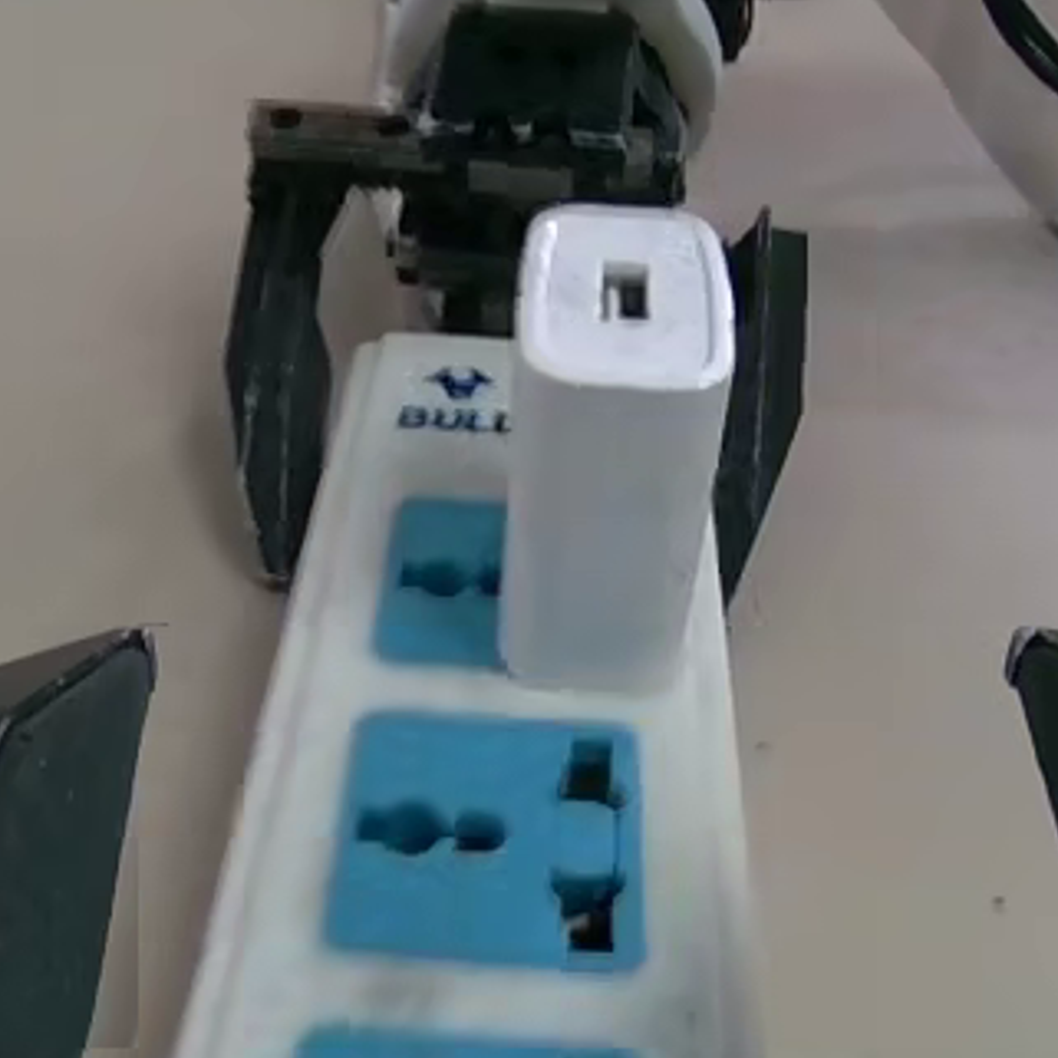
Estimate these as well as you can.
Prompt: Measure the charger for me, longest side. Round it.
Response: around 6 centimetres

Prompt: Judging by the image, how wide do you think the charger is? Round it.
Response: around 2 centimetres

